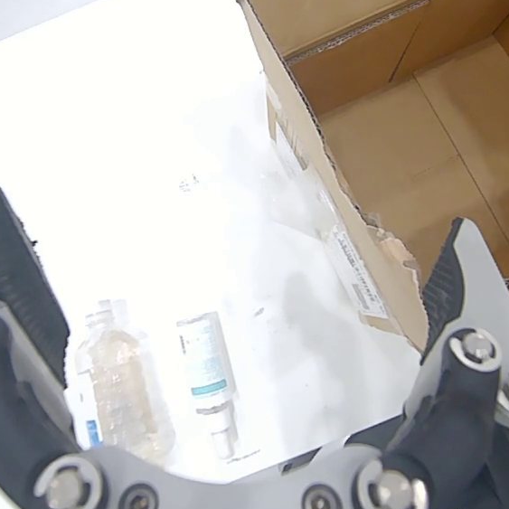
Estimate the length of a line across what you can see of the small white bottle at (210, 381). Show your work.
True size ≈ 14.4 cm
Edge pixels: (196, 316), (227, 459)
Apparent size = √((227 - 196)² + (459 - 316)²) = 146 px
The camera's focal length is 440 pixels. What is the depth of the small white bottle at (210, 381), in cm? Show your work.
Distance = focal length × true size / apparent size = 440 × 14.4 / 146 = 43.4 cm
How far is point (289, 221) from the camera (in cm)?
49.1
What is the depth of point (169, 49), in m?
0.54
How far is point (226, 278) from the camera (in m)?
0.48
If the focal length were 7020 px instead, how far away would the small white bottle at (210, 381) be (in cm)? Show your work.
Distance = focal length × true size / apparent size = 7020 × 14.4 / 146 = 692.4 cm
